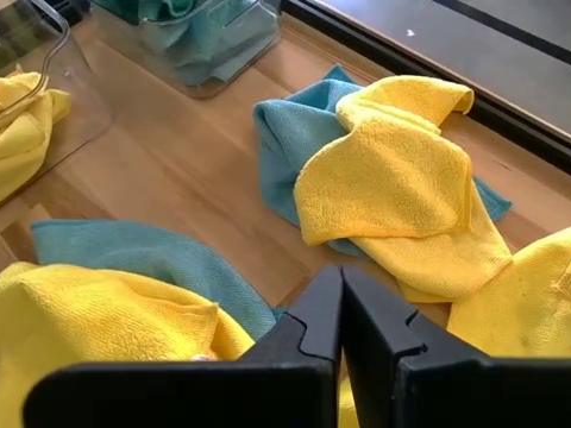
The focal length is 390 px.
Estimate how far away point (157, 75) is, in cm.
45.8
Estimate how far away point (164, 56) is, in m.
0.415
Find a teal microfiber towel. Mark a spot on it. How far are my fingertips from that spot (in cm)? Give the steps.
Where the fingertips would meet: at (345, 279), depth ~ 10.9 cm
Teal microfiber towel: at (131, 247), depth ~ 32.3 cm
Forward = object depth - fingertip depth = 32.3 - 10.9 = 21.4 cm
Right of the fingertips ~ -15.9 cm
Down from the fingertips ~ 1.0 cm
Straight-line distance = sqrt(forward**2 + right**2 + down**2) = sqrt(21.4**2 + (-15.9)**2 + 1.0**2) = 26.7 cm
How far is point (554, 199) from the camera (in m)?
0.347
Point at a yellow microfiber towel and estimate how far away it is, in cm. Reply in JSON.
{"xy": [386, 190], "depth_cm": 30.2}
